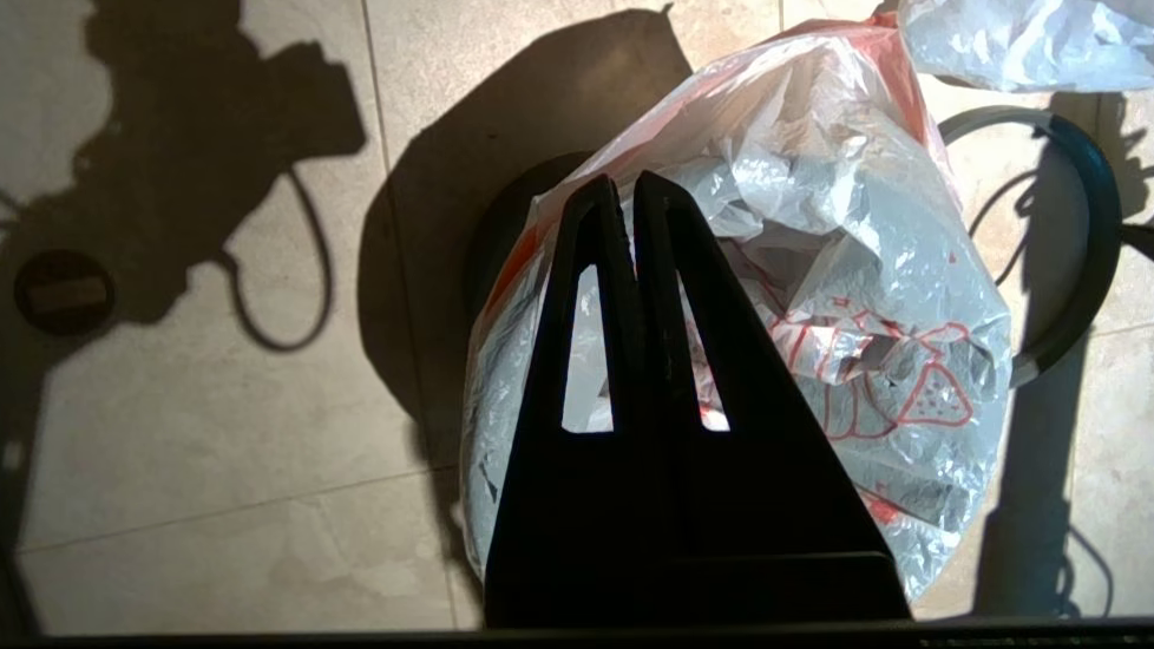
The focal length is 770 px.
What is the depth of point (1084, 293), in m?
0.701
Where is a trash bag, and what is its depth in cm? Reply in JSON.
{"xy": [791, 133], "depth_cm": 26.8}
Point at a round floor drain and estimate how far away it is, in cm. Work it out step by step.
Position in the image: (63, 284)
Edge pixels: (64, 250), (64, 335)
Size in the image = 335 - 250 = 85 px
Actual size: about 6.1 cm
Depth = focal length * actual size / size in the image = 770 * 6.1 / 85 = 55.3 cm
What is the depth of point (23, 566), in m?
0.560
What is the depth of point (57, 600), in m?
0.569
